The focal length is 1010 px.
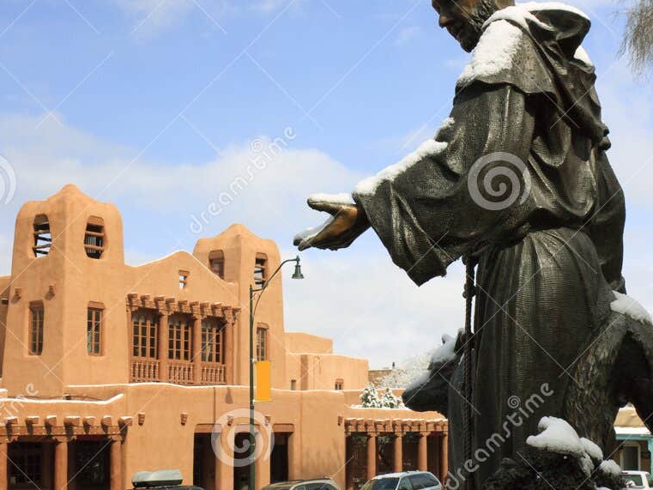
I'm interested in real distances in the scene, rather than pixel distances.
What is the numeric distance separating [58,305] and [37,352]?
6.47 feet

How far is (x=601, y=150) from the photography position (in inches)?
162

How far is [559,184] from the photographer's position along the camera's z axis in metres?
3.95

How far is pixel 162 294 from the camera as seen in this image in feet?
115

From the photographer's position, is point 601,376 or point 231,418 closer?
point 601,376

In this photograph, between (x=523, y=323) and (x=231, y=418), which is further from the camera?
(x=231, y=418)

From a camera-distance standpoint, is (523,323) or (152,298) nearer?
(523,323)

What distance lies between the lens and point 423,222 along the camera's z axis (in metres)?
3.64

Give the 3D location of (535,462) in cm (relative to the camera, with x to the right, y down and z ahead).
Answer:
(70, 73, 332)

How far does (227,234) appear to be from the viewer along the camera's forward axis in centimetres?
3976

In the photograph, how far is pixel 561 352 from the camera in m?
3.79

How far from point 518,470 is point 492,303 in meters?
0.82

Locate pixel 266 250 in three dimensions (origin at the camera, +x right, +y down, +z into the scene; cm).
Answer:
(-237, 23, 4046)

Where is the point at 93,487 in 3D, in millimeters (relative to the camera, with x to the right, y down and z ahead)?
(-6973, 7265, 30119)

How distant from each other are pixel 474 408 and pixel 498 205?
84 cm

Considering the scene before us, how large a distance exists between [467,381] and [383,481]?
89.2 ft

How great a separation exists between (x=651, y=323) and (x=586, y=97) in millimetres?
933

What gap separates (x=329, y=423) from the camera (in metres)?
36.3

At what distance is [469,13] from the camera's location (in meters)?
4.19

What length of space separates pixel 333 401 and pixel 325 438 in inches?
53.8

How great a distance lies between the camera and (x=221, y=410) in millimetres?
32225
